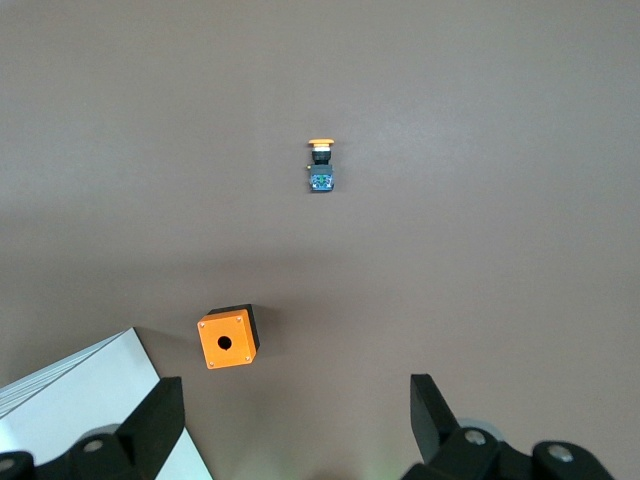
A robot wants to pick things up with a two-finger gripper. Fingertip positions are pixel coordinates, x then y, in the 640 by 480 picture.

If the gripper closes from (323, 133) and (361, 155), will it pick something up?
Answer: No

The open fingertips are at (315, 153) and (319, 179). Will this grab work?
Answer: No

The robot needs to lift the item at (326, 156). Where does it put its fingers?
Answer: [[304, 166], [339, 166]]

